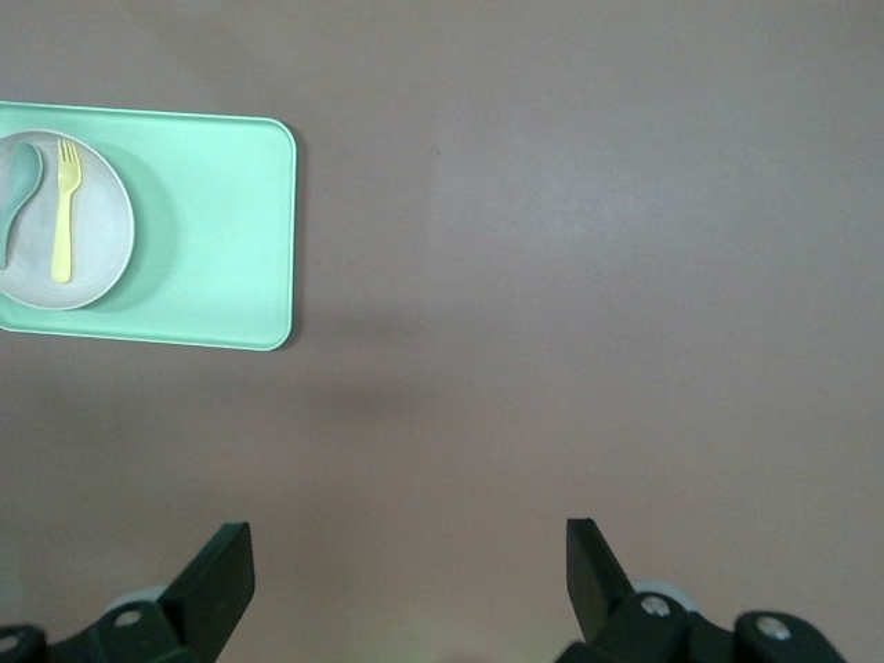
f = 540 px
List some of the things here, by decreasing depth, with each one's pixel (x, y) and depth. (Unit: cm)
1. mint green tray: [212, 264]; 63.2 cm
2. white plate: [102, 210]; 62.7 cm
3. teal spoon: [25, 174]; 62.1 cm
4. yellow fork: [69, 166]; 61.4 cm

